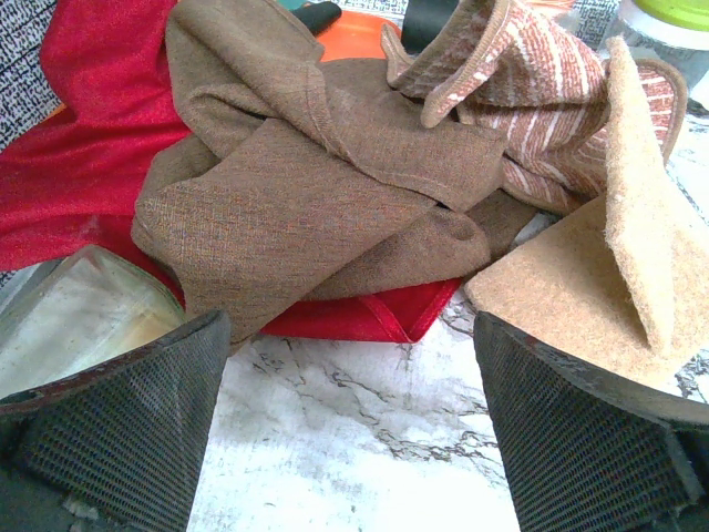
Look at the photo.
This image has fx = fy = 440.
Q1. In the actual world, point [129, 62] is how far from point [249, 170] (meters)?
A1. 0.162 m

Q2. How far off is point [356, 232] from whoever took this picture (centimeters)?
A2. 19.9 cm

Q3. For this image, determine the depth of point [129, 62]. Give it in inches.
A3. 11.7 in

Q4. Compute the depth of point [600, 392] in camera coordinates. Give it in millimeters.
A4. 79 mm

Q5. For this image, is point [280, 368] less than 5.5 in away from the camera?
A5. no

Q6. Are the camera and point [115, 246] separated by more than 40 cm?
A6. no

